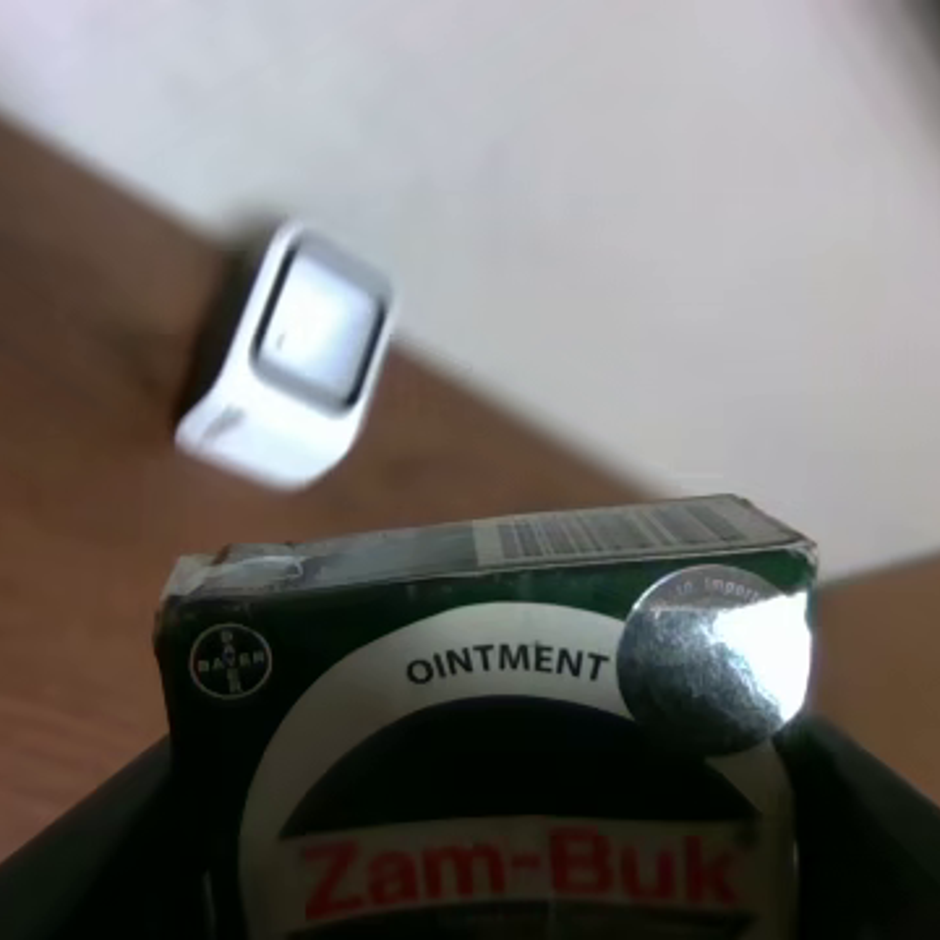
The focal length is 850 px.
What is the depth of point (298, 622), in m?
0.073
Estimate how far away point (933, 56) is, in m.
0.410
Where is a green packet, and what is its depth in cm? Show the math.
Location: (481, 701)
Opposite edges: (171, 716), (792, 716)
Span in pixels = 792 - 171 = 621 px
True span ≈ 5.5 cm
Depth = focal length · true span / span in pixels = 850 · 5.5 / 621 = 7.5 cm
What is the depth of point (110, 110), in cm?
44.4
